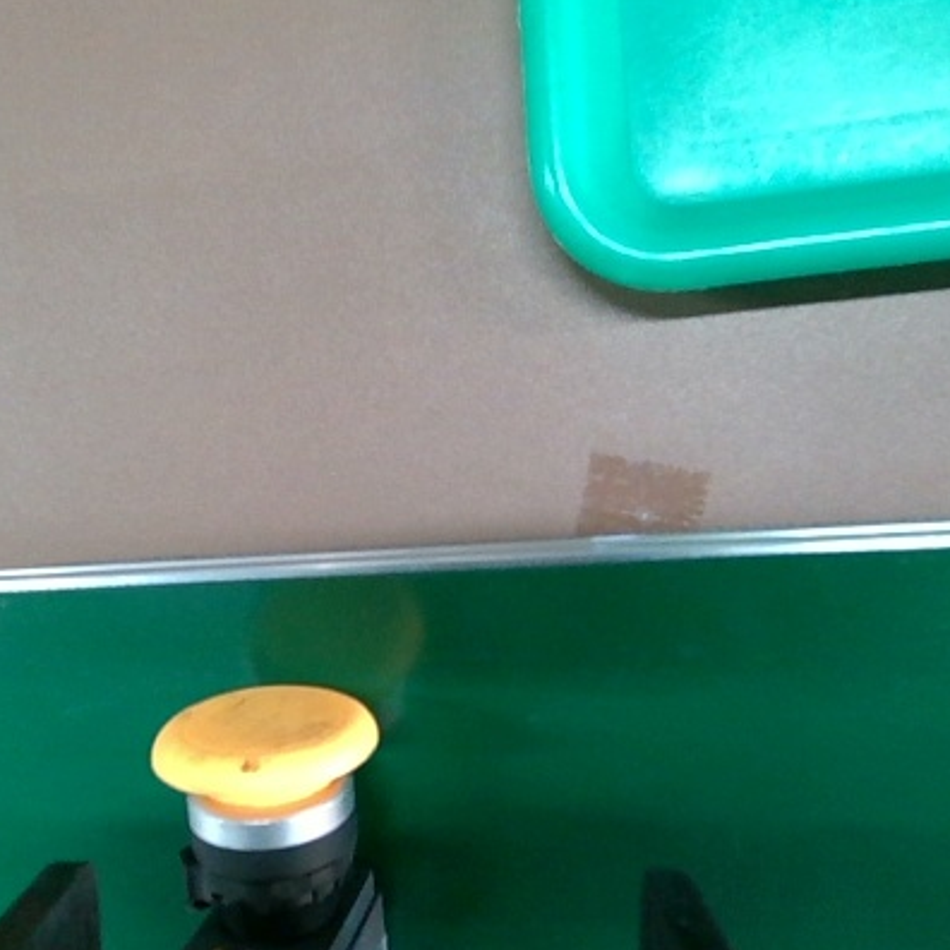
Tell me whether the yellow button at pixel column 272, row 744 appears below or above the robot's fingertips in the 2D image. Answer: above
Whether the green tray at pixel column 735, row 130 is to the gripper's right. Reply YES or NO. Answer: YES
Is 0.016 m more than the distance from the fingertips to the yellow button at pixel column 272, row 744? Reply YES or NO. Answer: NO
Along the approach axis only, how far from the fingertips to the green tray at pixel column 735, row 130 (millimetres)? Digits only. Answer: 64
